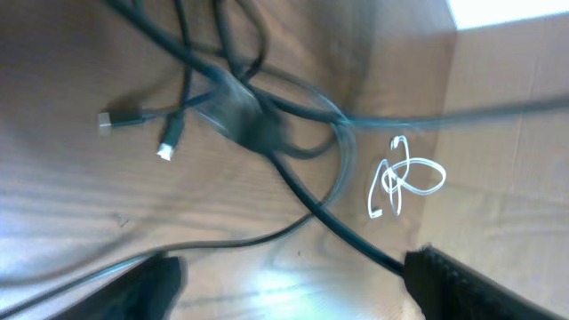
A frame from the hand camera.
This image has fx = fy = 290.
Between point <143, 70> and point <414, 78>, the one closer to the camera is point <143, 70>.
Between point <68, 290> and point <295, 163>, the more distant from the lens is point <295, 163>.
Measured in 3D, the distance from point <143, 70> to point <68, 290> is fourteen centimetres.
